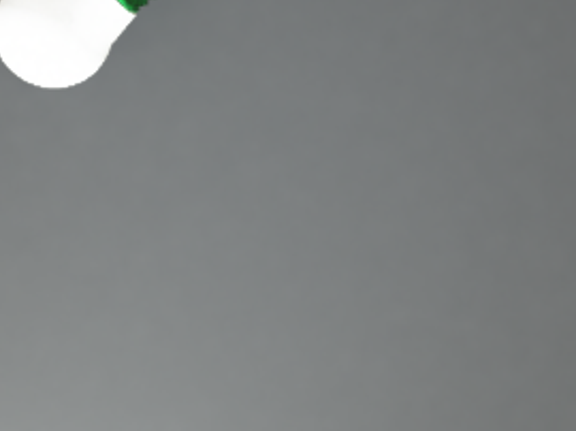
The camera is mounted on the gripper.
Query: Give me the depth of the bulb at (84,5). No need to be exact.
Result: 168 mm
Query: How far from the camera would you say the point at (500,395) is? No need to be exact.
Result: 206 mm
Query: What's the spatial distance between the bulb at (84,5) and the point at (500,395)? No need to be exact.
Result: 105 mm
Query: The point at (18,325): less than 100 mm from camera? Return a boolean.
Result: false
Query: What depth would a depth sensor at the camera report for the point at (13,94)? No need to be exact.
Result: 190 mm
